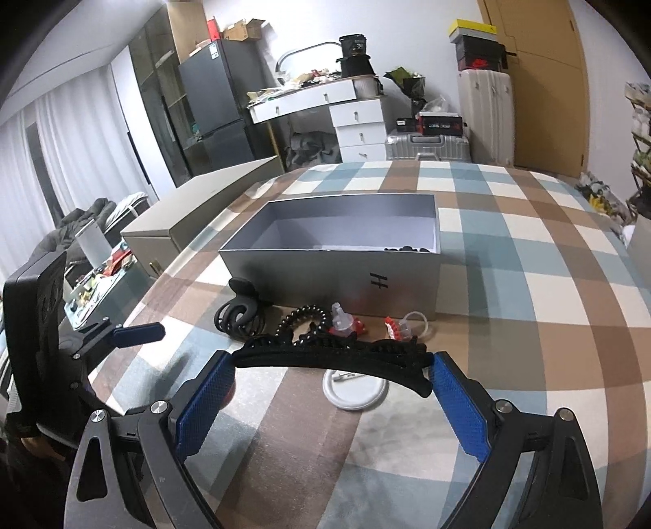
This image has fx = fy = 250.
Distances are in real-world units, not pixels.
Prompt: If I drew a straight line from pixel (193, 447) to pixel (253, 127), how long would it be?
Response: My estimate is 210.3 cm.

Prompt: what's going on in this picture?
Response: a gripper reaches over a table with a checkered cloth, where a grey box and some small items sit, in a cluttered room with a white desk and a dark fridge behind.

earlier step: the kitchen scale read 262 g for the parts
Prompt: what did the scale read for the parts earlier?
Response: 262 g

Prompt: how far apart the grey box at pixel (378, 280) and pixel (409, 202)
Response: About 9.7 cm apart.

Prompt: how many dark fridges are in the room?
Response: just one

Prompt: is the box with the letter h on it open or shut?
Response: it's open at the top.

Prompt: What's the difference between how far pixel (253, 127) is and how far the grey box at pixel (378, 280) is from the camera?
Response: Looks like 145.6 cm.

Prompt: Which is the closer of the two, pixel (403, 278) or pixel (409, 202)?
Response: Pixel (403, 278), by the look of it.

